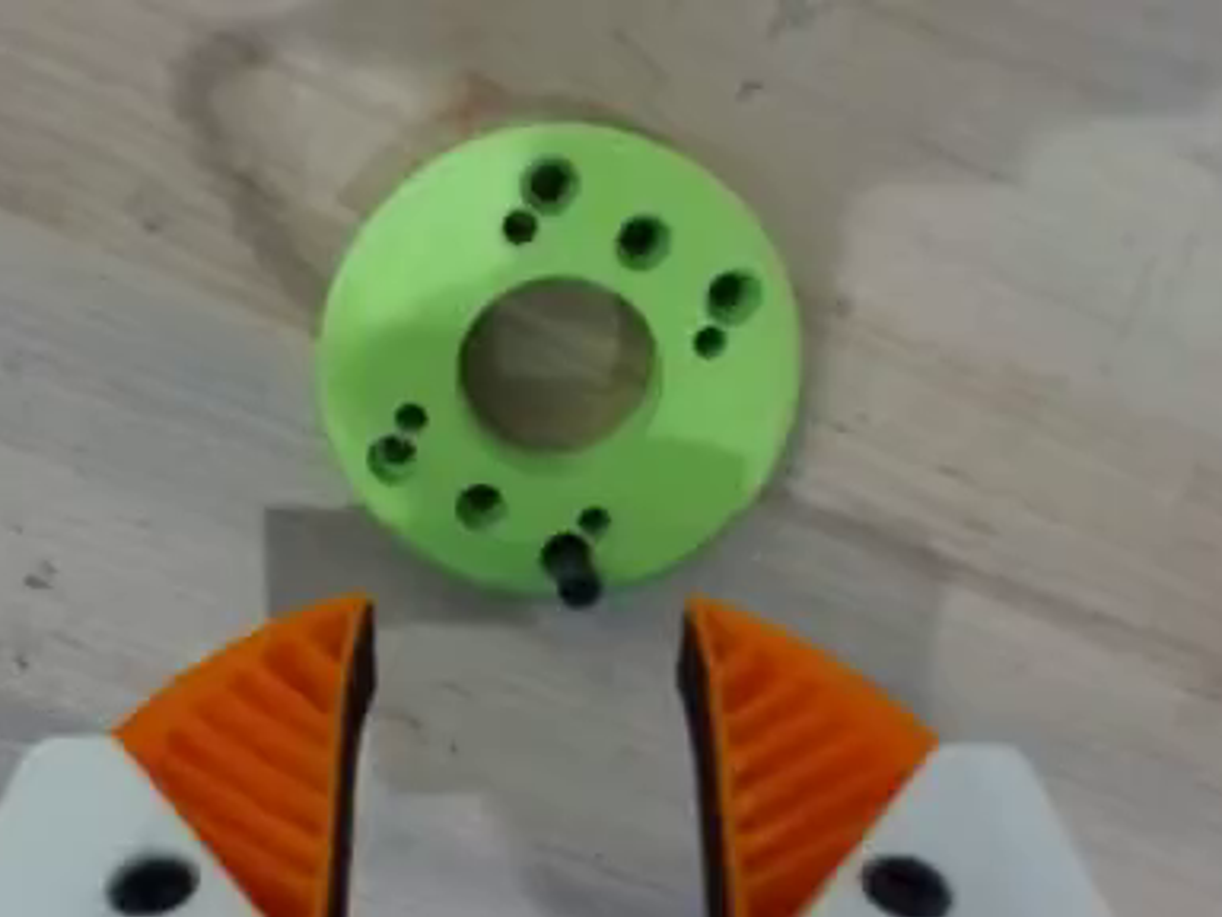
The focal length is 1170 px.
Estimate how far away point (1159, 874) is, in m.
0.27
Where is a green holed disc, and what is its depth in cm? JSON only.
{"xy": [555, 202], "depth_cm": 20.6}
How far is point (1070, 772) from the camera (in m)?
0.26
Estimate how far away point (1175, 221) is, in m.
0.22
